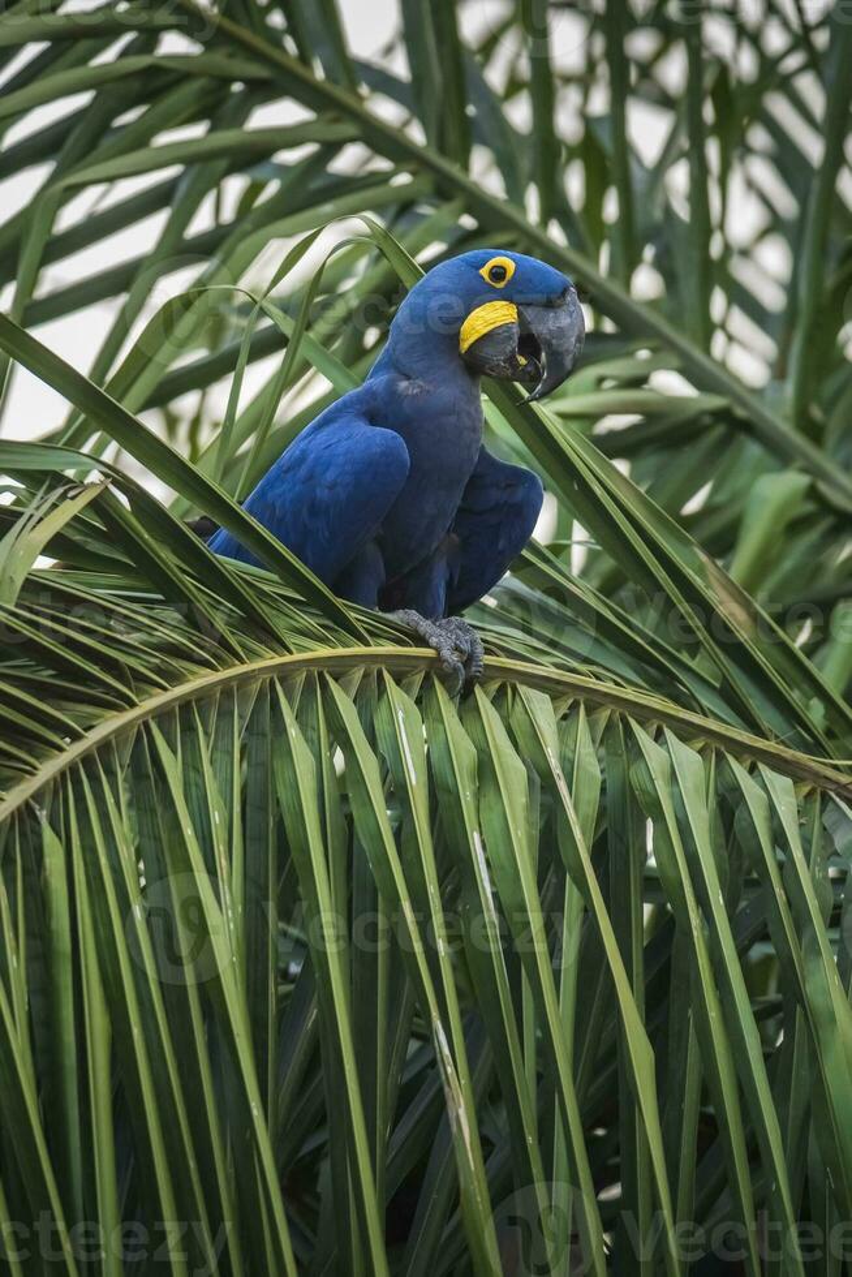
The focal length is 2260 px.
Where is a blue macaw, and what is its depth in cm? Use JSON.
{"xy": [425, 452], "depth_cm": 216.5}
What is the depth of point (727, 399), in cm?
270.4
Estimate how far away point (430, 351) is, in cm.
218.0
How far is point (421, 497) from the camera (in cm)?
218.3
